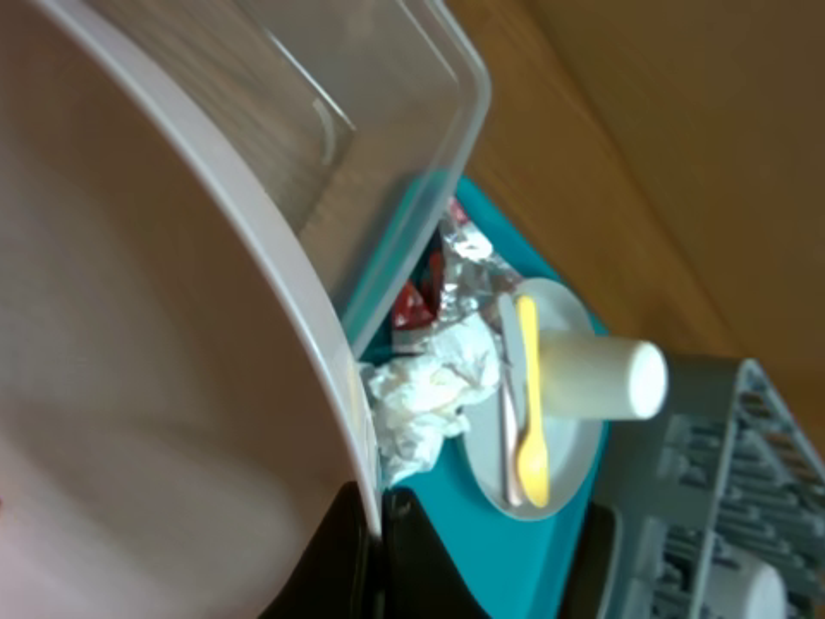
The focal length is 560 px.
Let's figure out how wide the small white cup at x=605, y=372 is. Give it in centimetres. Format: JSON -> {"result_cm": 6}
